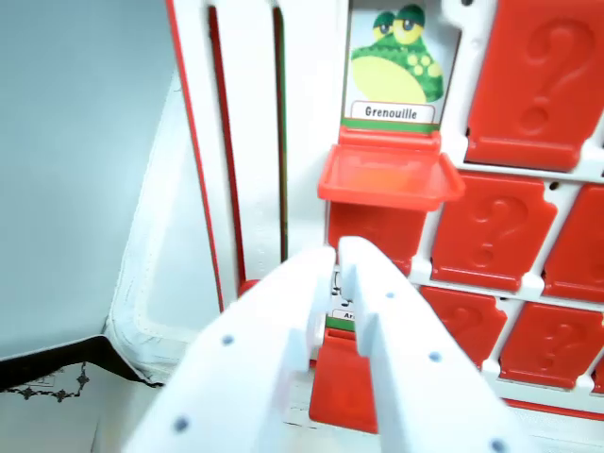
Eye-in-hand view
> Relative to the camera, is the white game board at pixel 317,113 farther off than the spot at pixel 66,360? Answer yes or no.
No
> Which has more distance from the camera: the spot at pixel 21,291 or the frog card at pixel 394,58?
The spot at pixel 21,291
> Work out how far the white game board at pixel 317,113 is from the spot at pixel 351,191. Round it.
About 0.03 metres
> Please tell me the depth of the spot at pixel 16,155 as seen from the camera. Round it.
About 0.10 metres
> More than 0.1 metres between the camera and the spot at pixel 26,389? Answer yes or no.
Yes
